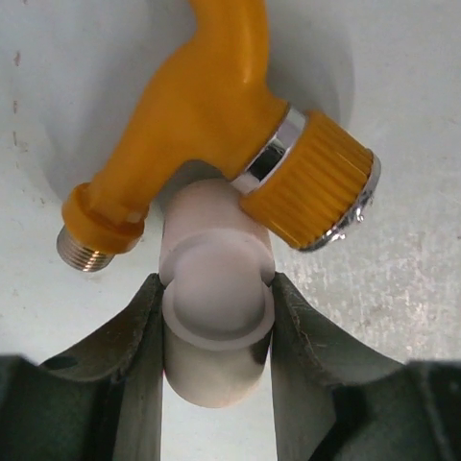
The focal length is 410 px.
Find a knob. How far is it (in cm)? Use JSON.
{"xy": [311, 182], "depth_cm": 11.1}
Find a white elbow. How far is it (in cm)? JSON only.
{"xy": [217, 318], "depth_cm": 11.1}
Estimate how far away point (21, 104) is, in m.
0.134
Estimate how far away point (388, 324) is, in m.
0.194
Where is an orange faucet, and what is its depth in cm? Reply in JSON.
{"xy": [201, 107], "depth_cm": 10.9}
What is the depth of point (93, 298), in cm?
18.2
